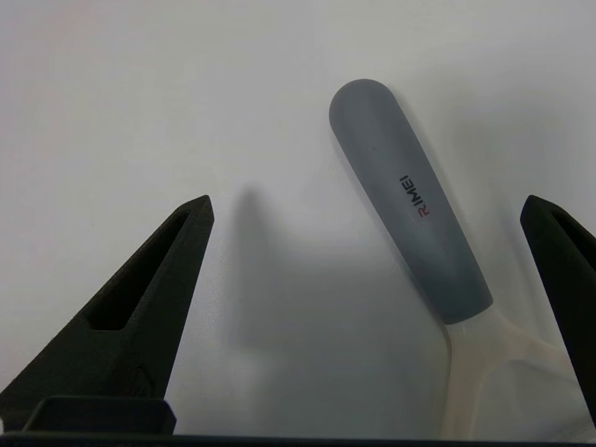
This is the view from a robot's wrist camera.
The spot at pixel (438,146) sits 19.5 centimetres from the camera.
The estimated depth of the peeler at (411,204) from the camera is 15.5 centimetres.
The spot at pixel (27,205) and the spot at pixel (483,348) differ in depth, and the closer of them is the spot at pixel (483,348).
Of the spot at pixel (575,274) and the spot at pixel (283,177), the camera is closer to the spot at pixel (575,274).
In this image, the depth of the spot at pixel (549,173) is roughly 18.8 centimetres.
